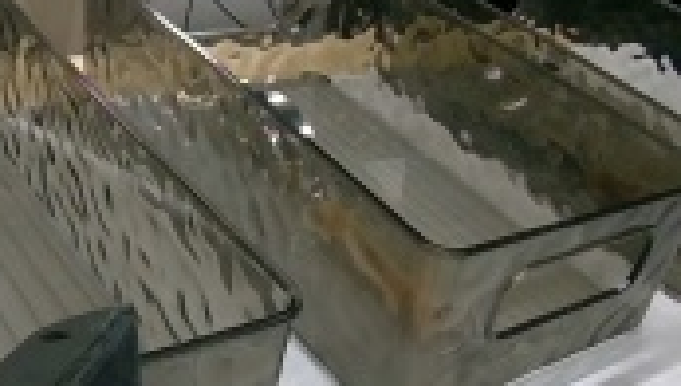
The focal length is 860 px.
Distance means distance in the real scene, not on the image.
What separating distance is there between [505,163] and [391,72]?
3.86 inches

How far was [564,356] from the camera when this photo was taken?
332 mm

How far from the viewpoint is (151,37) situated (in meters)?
0.36

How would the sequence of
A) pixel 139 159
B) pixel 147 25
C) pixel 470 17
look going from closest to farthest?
1. pixel 139 159
2. pixel 147 25
3. pixel 470 17

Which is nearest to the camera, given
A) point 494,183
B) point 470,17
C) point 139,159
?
point 139,159

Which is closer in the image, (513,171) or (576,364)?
(576,364)

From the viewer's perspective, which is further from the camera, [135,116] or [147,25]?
[135,116]

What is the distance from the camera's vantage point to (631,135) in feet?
1.18

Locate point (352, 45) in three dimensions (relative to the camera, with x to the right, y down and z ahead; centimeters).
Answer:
(0.8, -8.4, 51.1)

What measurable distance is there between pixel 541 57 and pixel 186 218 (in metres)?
0.25

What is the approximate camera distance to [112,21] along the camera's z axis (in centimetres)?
39.6

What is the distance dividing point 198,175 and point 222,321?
4.61 inches

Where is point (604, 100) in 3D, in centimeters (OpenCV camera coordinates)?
(12.4, -4.3, 40.4)

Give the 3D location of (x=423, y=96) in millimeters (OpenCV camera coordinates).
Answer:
(45, -50, 465)

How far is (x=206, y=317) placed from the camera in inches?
10.10

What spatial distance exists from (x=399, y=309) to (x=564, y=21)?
41.0 centimetres

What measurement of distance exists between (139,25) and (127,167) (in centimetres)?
11.2

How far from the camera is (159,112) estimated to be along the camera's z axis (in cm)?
37.5

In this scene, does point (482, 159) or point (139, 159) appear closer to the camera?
point (139, 159)

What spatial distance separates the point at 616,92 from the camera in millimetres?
402

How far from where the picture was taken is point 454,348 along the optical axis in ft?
0.90

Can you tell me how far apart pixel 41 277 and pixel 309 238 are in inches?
4.03

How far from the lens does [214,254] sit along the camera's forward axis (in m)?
0.24
